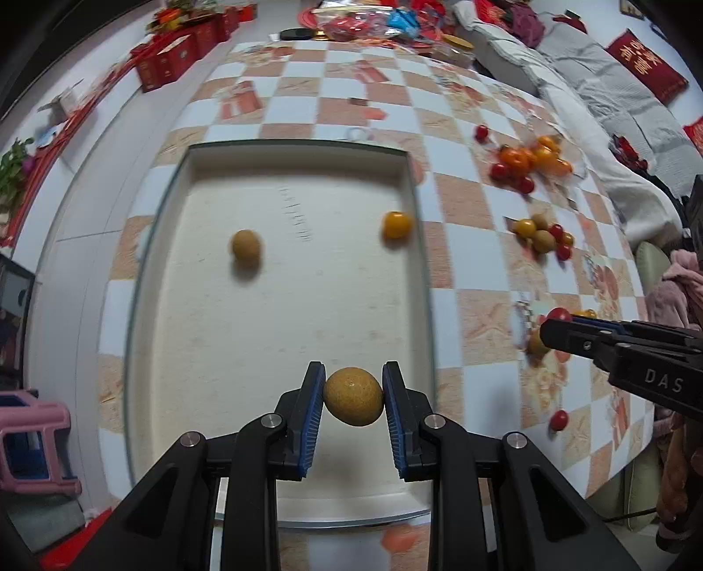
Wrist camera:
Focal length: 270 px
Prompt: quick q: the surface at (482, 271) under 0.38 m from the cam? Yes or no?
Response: Yes.

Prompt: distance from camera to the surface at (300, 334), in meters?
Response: The surface at (300, 334) sits 0.187 m from the camera.

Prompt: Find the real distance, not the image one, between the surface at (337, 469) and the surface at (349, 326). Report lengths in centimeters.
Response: The distance separating the surface at (337, 469) and the surface at (349, 326) is roughly 10.5 cm.

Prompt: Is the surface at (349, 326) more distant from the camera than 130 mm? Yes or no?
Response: Yes.

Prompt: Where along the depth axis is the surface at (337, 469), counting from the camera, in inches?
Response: The depth of the surface at (337, 469) is 6.4 in.

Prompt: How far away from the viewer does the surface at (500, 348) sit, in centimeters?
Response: The surface at (500, 348) appears at a camera distance of 21.0 cm.

